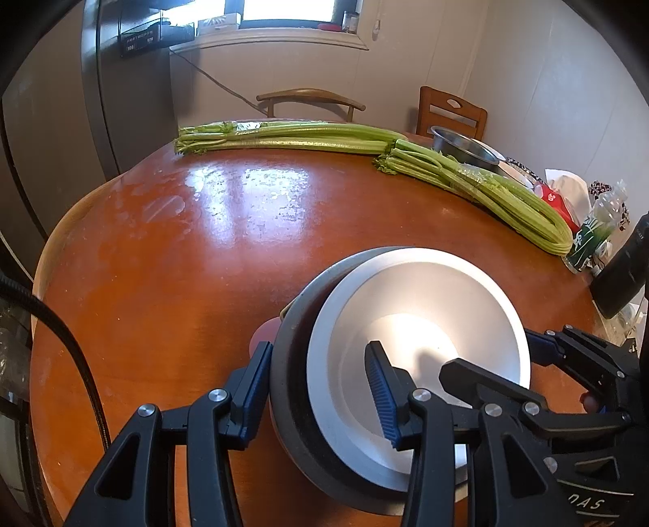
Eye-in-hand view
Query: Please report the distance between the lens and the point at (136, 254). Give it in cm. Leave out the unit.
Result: 20.9
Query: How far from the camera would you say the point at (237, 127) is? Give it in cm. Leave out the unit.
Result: 34.2
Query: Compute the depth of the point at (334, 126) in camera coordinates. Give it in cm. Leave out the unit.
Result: 35.5
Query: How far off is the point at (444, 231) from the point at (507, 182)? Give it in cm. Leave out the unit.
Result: 19.8
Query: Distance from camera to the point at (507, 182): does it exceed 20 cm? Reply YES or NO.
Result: YES
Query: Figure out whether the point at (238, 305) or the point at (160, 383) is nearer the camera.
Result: point at (160, 383)
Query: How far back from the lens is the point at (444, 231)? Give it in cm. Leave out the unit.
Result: 29.2
